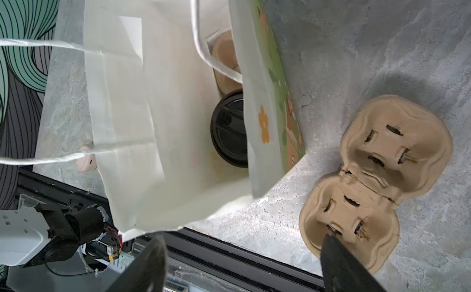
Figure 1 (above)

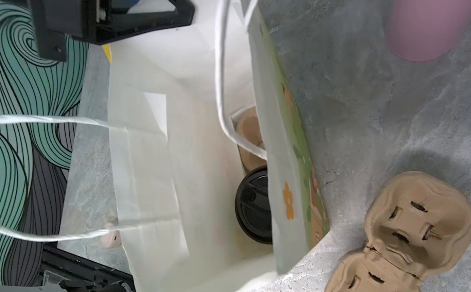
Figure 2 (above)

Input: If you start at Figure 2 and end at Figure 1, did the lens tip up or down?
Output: Down.
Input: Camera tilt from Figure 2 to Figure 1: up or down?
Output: Down.
